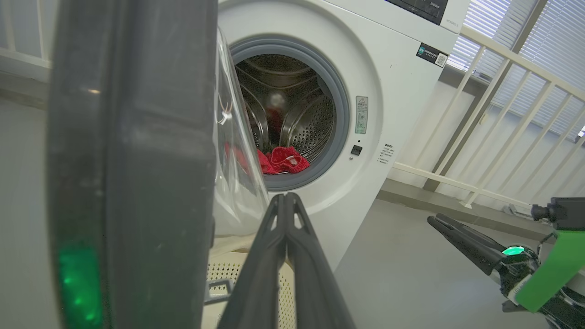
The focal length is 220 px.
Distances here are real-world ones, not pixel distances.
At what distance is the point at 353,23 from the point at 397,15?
81 mm

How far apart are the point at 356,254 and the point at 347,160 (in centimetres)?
49.8

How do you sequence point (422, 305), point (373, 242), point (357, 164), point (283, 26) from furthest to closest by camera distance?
point (373, 242), point (422, 305), point (357, 164), point (283, 26)

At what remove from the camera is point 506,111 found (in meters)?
1.21

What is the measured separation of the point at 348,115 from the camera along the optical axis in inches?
18.56

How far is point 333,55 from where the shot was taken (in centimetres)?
42.2

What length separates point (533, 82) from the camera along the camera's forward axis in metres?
1.16

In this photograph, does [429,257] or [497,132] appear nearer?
[429,257]

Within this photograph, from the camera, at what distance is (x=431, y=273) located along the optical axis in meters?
0.88

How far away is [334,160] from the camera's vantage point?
1.689ft

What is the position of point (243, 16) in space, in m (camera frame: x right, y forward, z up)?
(-0.084, 0.388, 0.250)

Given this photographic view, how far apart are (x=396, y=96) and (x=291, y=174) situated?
0.945 ft

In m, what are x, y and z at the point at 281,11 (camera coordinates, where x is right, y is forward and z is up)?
(-0.017, 0.384, 0.256)

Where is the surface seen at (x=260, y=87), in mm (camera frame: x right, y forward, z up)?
(-102, 738, 238)

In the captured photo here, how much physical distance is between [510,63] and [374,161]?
127.1 centimetres

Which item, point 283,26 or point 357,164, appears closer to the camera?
point 283,26

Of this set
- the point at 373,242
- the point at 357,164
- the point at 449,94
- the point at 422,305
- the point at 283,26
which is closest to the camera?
the point at 283,26

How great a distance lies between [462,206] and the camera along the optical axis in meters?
1.43

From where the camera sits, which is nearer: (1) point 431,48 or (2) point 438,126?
(1) point 431,48

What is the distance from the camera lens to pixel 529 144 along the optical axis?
130.2cm

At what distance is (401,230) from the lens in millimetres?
1089

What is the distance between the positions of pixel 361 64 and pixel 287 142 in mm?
433

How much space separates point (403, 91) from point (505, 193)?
1626 millimetres
